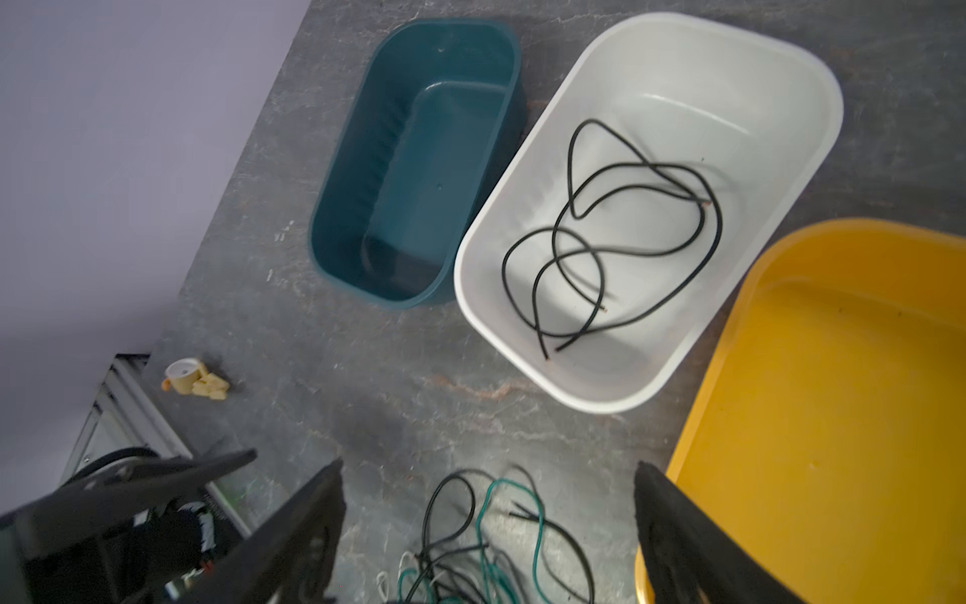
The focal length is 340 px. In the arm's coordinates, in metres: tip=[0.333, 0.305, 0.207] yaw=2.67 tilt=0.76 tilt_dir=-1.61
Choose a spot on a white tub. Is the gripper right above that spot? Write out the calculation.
White tub: at (831, 98)
Going straight down, the gripper lands at: (575, 406)
Error right in the picture ≈ 0.158 m
Error up in the picture ≈ 0.165 m
Picture right, in the arm's axes = (cos(yaw), sin(yaw)) = (cos(2.67), sin(2.67)) = (-0.891, 0.454)
Picture up, in the arm's axes = (-sin(yaw), cos(yaw)) = (-0.454, -0.891)
Move = error right * picture right + error up * picture up = 0.158 * (-0.891, 0.454) + 0.165 * (-0.454, -0.891) = (-0.216, -0.075) m
Goal = tip + move = (0.333, 0.305) + (-0.216, -0.075) = (0.117, 0.230) m
Length of the move = sqrt((-0.216)^2 + (-0.075)^2) = 0.229 m
Lined up (within 0.02 m)? 0.229 >= 0.02, so no
